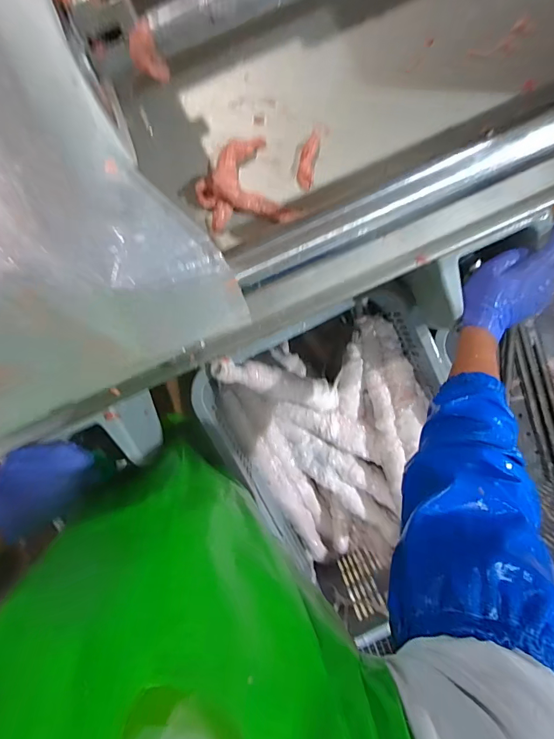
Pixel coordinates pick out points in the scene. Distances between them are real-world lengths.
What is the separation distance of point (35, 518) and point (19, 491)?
3.3cm

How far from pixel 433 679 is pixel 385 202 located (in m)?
0.357

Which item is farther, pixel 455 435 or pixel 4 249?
pixel 455 435

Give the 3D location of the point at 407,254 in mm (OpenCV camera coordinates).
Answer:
(149, -132, 469)

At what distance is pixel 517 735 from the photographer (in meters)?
0.192

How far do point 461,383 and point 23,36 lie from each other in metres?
0.462

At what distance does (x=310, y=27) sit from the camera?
0.427 metres

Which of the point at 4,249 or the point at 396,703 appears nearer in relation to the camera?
the point at 4,249

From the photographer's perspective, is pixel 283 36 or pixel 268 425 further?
pixel 268 425

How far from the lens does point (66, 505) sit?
46.2cm

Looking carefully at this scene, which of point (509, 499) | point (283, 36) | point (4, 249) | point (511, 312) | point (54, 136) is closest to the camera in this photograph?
point (4, 249)

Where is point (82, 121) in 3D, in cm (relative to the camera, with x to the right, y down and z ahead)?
(-9.9, -12.6, 20.9)

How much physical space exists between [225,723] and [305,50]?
1.832 feet

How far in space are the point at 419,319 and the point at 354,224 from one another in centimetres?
27.8

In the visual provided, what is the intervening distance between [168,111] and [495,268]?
1.364ft

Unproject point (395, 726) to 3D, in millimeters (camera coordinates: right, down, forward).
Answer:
(57, 171, 196)

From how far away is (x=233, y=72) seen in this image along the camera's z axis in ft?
1.413

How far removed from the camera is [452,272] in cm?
49.4

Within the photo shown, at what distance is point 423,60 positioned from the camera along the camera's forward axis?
0.445 metres

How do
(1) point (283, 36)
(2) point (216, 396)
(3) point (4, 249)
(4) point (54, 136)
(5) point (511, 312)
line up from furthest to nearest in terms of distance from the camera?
(2) point (216, 396)
(5) point (511, 312)
(1) point (283, 36)
(4) point (54, 136)
(3) point (4, 249)

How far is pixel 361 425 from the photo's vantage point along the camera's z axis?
742 mm

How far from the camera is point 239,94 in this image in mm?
436

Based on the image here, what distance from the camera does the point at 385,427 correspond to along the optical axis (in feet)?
2.307
